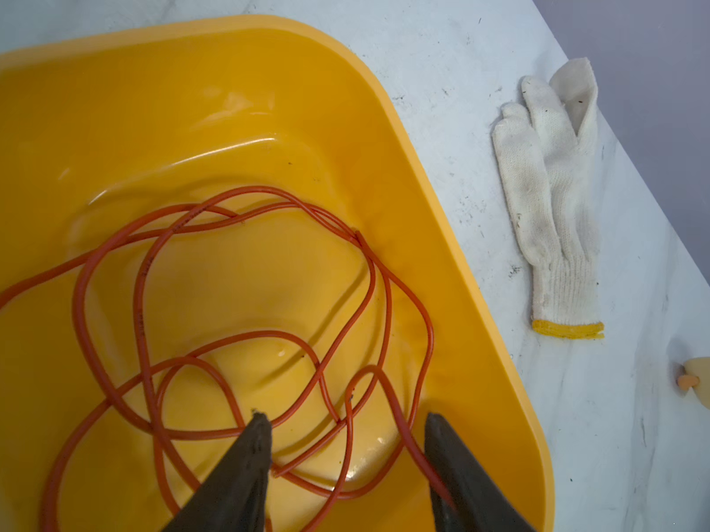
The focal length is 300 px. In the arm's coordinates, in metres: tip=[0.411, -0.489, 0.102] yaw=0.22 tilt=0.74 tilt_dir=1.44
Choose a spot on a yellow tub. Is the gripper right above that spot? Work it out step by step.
Yellow tub: pixel (210, 92)
Going straight down, the gripper lands at: (312, 396)
Offset right in the picture ≈ -0.055 m
Offset up in the picture ≈ 0.127 m
Picture right, in the arm's axes = (cos(yaw), sin(yaw)) = (cos(0.22), sin(0.22)) = (0.976, 0.218)
Picture up, in the arm's axes = (-sin(yaw), cos(yaw)) = (-0.218, 0.976)
Move = offset right · picture right + offset up · picture up = -0.055 · (0.976, 0.218) + 0.127 · (-0.218, 0.976) = (-0.081, 0.112) m
New position = tip + move = (0.411, -0.489) + (-0.081, 0.112) = (0.330, -0.377) m
Distance to move = √((-0.081)² + 0.112²) = 0.138 m
Lined up (within 0.02 m)? 0.138 ≥ 0.02, so no
